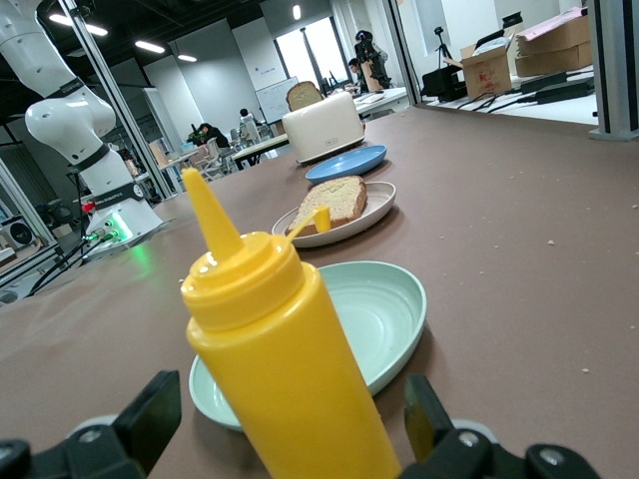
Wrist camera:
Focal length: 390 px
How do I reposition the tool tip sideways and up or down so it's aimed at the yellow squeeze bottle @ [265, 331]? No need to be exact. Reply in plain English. The planar move that aligns the end effector with the yellow squeeze bottle @ [265, 331] is 1 centimetre to the left and 4 centimetres up.
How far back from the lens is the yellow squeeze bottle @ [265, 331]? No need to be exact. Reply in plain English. The depth of the yellow squeeze bottle @ [265, 331] is 11 centimetres.
